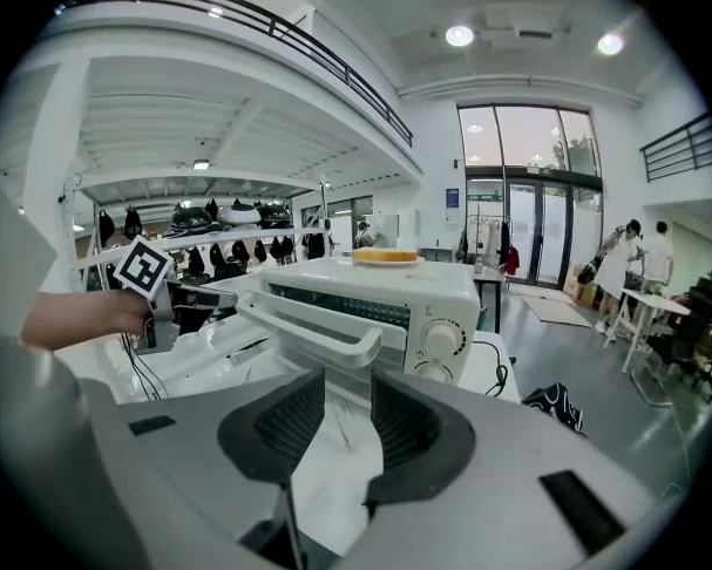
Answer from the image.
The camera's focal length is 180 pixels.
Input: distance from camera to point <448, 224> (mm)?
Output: Depth: 3753 millimetres.
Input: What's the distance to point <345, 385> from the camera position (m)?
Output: That's 0.359 metres.
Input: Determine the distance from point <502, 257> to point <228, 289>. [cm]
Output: Roughly 467.5 centimetres in a straight line.
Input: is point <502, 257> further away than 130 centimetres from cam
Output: Yes.
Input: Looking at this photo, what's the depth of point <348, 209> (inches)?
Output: About 206.8 inches from the camera.
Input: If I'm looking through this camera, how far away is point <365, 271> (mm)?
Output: Roughly 327 millimetres.
